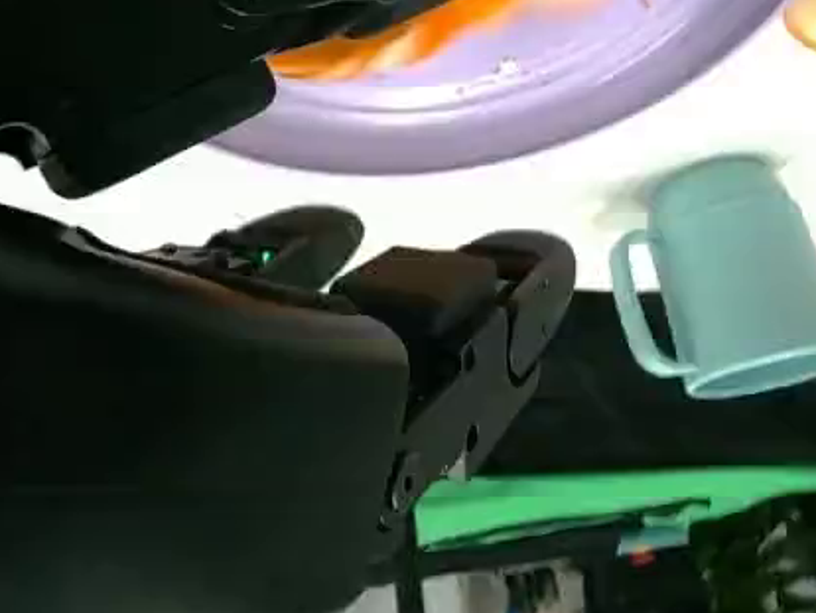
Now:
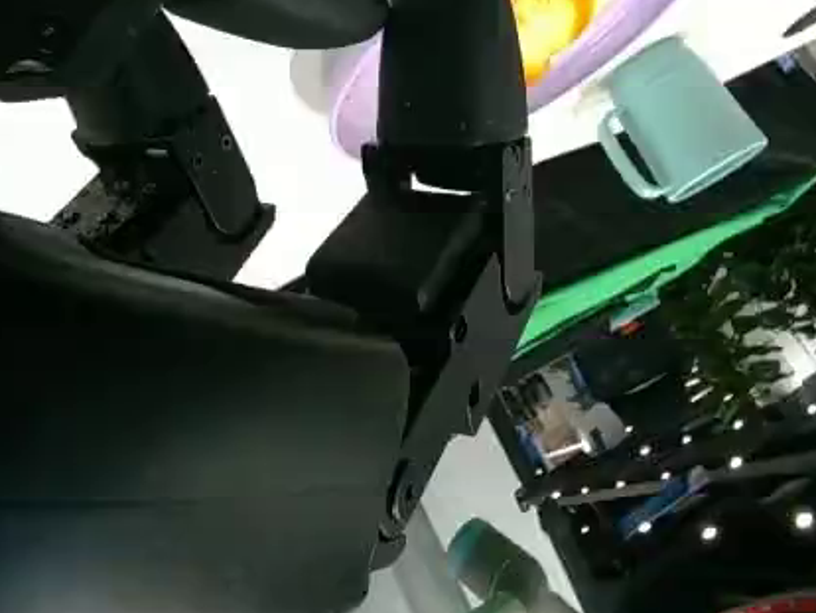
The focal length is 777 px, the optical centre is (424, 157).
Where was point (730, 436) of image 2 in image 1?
out of view
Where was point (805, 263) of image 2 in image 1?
out of view
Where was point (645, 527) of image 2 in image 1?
out of view
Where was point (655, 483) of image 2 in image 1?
out of view
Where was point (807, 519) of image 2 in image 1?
out of view
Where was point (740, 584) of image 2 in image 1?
out of view
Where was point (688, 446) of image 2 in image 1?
out of view
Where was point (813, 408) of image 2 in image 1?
out of view
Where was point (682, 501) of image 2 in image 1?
out of view
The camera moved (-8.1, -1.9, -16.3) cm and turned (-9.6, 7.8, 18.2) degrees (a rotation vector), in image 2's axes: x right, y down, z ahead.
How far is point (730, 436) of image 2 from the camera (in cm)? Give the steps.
Match in image 1: out of view, so can't triangulate
Depth by eye: about 434.7 cm
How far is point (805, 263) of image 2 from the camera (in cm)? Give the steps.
Match in image 1: out of view, so can't triangulate
Depth by eye: about 387.4 cm
